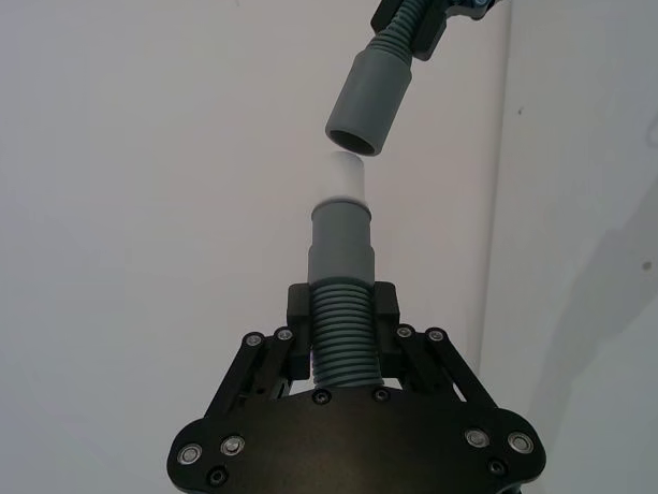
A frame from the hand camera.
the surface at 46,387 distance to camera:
36.9 centimeters
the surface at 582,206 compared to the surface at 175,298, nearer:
the surface at 582,206
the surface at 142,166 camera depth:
43.3 centimeters
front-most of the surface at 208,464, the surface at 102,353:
the surface at 208,464
